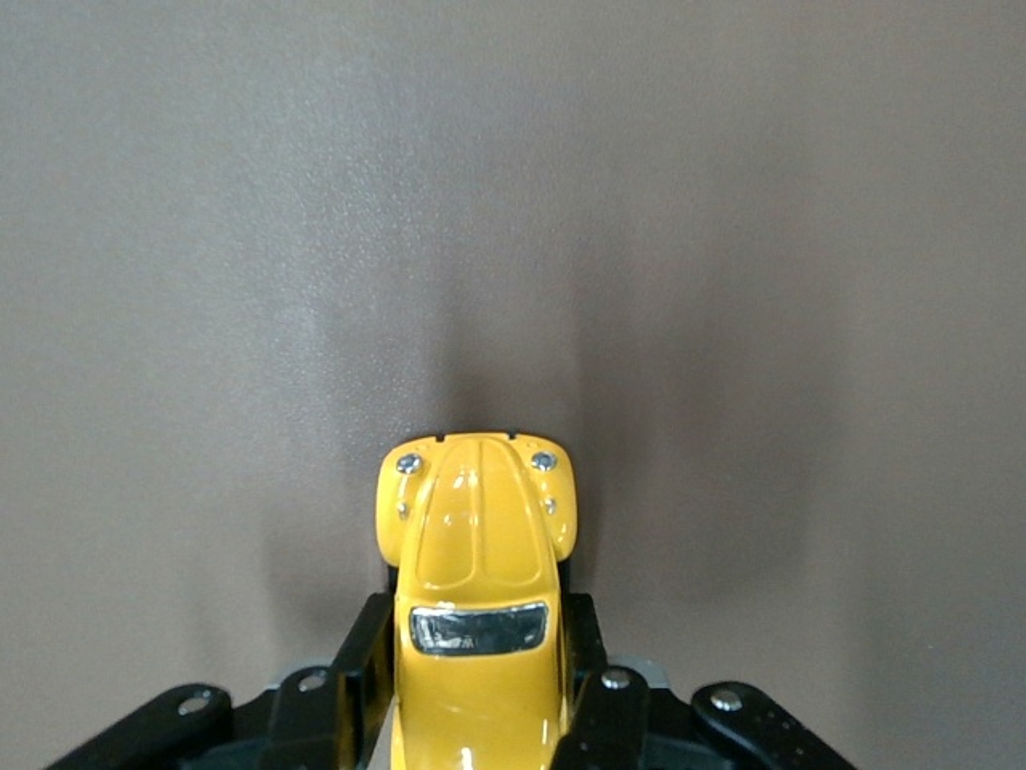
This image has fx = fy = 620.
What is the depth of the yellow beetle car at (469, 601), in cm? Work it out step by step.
True size ≈ 3.4 cm
Edges: (395, 601), (560, 601)
Size in the image = 560 − 395 = 165 px
Depth = focal length × true size ÷ size in the image = 620 × 3.4 ÷ 165 = 12.8 cm
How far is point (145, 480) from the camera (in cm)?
15.3
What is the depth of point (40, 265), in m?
0.145
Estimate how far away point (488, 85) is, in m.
0.147
